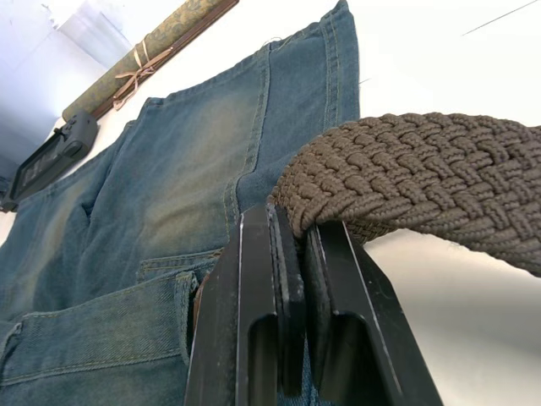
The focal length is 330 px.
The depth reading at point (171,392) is 0.172 metres.
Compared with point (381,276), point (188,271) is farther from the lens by 0.141 metres.
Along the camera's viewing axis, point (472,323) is 0.113 metres out.
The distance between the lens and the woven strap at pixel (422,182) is 0.070 metres.
